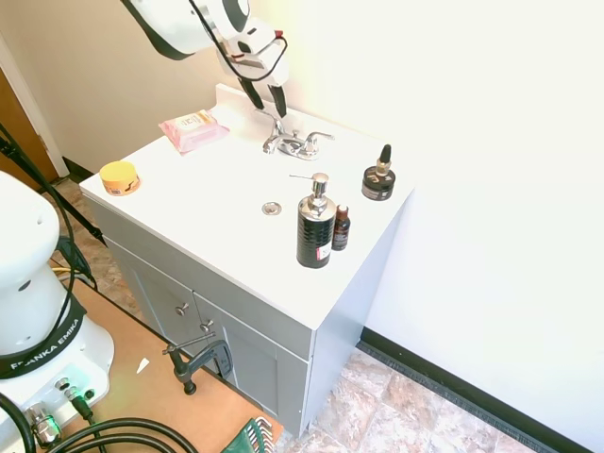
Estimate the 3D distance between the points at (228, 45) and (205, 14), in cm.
13.2
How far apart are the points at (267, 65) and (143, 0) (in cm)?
24.6
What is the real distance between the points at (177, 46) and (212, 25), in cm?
7.5
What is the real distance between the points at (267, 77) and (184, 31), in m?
0.196
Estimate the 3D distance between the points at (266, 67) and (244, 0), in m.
0.126
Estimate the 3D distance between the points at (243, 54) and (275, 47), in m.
0.077
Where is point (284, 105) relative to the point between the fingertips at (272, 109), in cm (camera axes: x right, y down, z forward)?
3.2, 0.3, -4.5
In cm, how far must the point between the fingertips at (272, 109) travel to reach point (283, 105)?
5.7
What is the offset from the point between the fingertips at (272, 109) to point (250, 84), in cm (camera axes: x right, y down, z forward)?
-5.0, -5.3, -2.4
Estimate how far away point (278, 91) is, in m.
0.825
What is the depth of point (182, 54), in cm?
67.3
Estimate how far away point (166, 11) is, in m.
0.618
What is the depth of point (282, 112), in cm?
86.9
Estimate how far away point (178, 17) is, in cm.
61.9
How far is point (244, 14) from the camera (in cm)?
64.1
